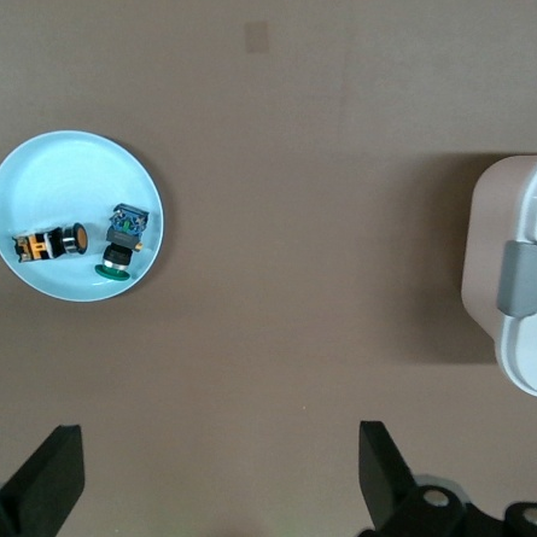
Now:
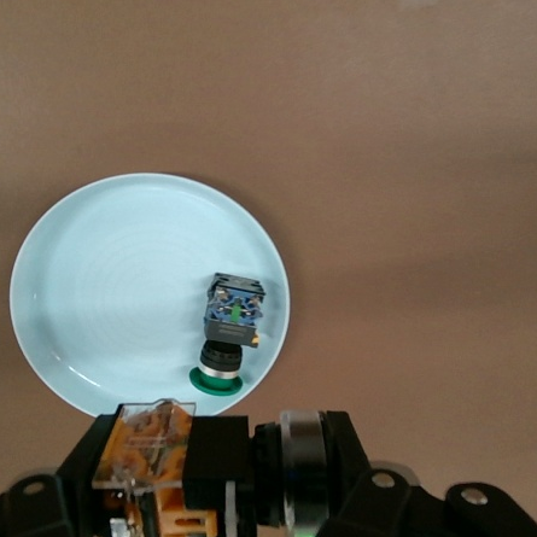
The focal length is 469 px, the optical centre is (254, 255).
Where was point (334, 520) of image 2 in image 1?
on the gripper
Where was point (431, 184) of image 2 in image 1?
[265, 162]
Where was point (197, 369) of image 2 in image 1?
[101, 264]
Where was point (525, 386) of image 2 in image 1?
[331, 314]
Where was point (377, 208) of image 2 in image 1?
[228, 174]
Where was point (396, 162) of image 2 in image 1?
[242, 145]
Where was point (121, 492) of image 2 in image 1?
moved
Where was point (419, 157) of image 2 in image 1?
[257, 144]
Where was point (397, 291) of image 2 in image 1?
[241, 232]
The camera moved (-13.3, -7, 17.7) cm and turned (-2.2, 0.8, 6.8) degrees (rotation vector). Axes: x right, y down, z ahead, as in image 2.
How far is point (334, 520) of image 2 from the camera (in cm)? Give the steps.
In image 1: it moves with the camera, so can't triangulate
Estimated depth ≈ 8.9 cm
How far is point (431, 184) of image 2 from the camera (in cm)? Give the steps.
In image 1: (265, 162)
Lens distortion: small
Without the rotation = (265, 162) rotated by (2.2, -0.8, -6.8) degrees = (246, 143)
Disparity in x = 246 - 431 = -185 px
Pixels from centre = 246 - 254 = -8 px
Depth = (focal length × move right - pixels from centre × move ahead) / disparity = (469 × (-13.3) - (-8) × 17.7) / (-185) = (-6237.7 - (-141.6)) / (-185) = -6096.1 / (-185) = 33.0 cm
